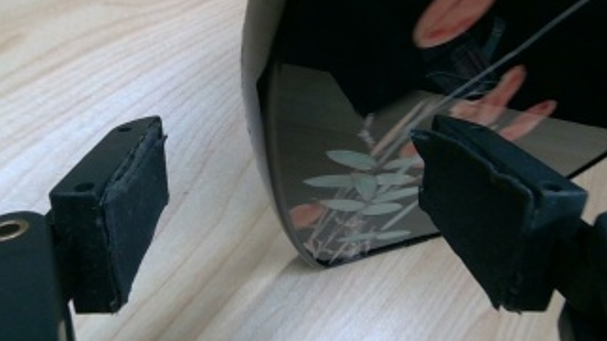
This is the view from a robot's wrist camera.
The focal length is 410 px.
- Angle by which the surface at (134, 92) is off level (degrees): 0
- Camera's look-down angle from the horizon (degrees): 54
